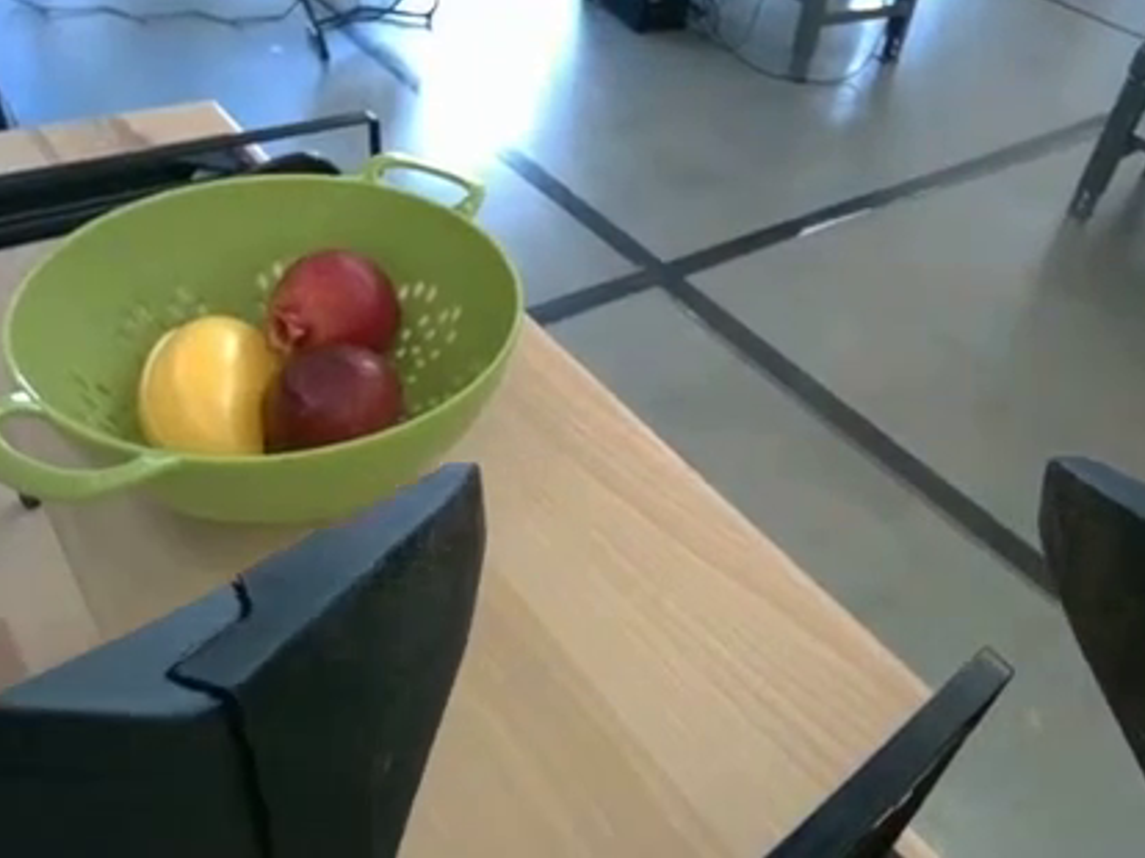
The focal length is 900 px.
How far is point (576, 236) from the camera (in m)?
2.37
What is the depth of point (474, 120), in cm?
278.8
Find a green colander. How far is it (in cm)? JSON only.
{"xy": [172, 261], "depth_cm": 32.2}
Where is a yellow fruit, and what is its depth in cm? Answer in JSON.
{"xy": [211, 363], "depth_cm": 29.3}
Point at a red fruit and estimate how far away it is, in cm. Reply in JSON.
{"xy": [333, 303], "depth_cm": 31.5}
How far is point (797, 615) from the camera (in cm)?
30.9
